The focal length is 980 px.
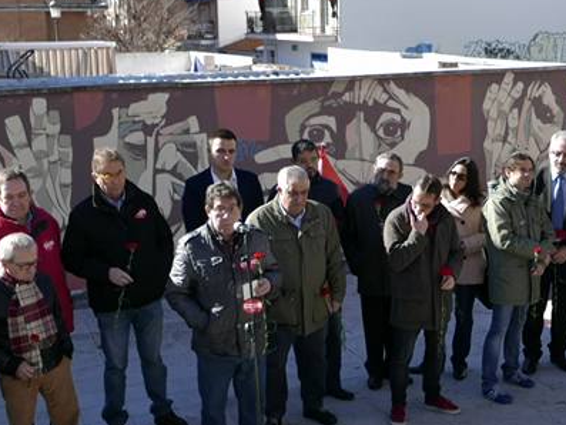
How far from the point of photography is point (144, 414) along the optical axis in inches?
287

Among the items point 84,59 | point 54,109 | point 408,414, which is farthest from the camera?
point 84,59

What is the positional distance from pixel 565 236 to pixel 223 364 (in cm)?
315

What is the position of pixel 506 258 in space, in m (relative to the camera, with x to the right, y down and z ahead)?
(1.65, 0.34, 7.09)

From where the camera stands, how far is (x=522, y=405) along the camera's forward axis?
7.07 m

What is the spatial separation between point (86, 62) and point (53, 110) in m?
17.4

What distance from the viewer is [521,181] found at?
6.98m

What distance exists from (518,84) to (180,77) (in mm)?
4455

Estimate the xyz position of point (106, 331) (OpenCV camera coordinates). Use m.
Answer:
(-1.19, 0.81, 6.71)

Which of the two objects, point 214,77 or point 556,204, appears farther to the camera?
point 214,77

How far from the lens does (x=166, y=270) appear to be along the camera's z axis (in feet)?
22.3

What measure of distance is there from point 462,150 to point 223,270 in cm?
696

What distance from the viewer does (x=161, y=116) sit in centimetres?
1058

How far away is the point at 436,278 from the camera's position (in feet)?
22.1

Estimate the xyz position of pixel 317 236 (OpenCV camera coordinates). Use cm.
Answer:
(23, 16, 647)

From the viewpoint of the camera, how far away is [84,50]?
2780 cm

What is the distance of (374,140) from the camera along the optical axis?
38.1 ft

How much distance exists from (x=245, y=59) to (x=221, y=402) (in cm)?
2136

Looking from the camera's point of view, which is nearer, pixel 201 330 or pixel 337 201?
pixel 201 330

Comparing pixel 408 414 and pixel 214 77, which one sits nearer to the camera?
pixel 408 414

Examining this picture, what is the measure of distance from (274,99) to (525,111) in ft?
11.9

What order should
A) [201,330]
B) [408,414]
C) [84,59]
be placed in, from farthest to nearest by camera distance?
1. [84,59]
2. [408,414]
3. [201,330]

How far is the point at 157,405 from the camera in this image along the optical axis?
6965mm
